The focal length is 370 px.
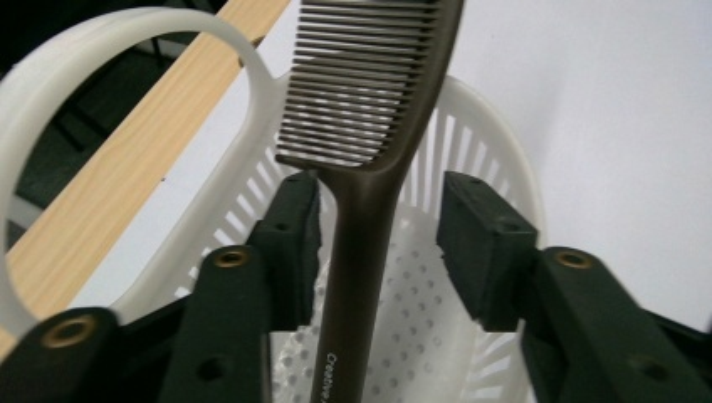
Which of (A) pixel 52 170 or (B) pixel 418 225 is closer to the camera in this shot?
(B) pixel 418 225

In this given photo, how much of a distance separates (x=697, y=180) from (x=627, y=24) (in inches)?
4.78

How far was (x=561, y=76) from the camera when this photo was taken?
226 mm

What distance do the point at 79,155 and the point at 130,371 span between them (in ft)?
4.916

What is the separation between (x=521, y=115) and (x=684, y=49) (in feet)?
0.358

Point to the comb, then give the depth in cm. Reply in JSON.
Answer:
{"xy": [365, 252], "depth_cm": 10.0}

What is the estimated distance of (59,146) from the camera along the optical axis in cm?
127.5

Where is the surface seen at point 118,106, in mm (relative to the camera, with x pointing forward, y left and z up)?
(1329, 874, 350)

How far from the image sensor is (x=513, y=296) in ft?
0.260

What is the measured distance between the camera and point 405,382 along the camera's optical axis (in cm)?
15.4

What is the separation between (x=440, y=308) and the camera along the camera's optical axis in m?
0.166

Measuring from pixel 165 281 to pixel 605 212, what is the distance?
0.194 meters

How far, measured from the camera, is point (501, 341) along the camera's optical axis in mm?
159

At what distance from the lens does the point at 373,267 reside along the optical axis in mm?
101

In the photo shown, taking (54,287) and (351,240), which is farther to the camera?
(54,287)

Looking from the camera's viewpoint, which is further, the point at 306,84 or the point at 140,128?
the point at 140,128

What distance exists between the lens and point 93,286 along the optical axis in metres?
0.207

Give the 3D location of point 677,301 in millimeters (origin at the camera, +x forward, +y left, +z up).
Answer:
(156, -138, -43)
